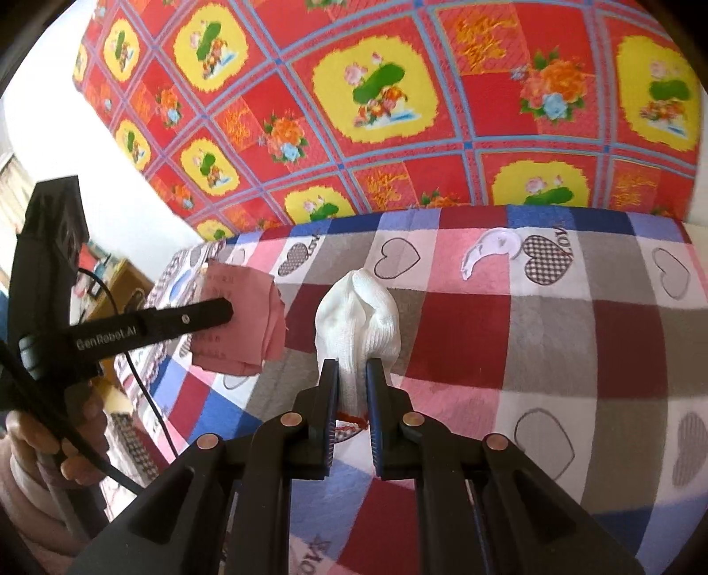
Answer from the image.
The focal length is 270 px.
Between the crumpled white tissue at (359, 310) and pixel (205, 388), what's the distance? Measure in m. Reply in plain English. The actual distance between the crumpled white tissue at (359, 310) and pixel (205, 388) is close to 0.268 m.
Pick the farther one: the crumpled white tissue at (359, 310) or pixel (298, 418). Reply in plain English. Between the crumpled white tissue at (359, 310) and pixel (298, 418), the greater distance from the camera belongs to the crumpled white tissue at (359, 310).
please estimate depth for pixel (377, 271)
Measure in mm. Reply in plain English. The distance between the lens and pixel (377, 271) is 275 mm.
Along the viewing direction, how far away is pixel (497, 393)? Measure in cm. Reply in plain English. In this image, the depth of pixel (497, 393) is roughly 15.8 cm.
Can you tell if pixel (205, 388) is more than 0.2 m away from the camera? yes
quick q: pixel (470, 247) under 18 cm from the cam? no
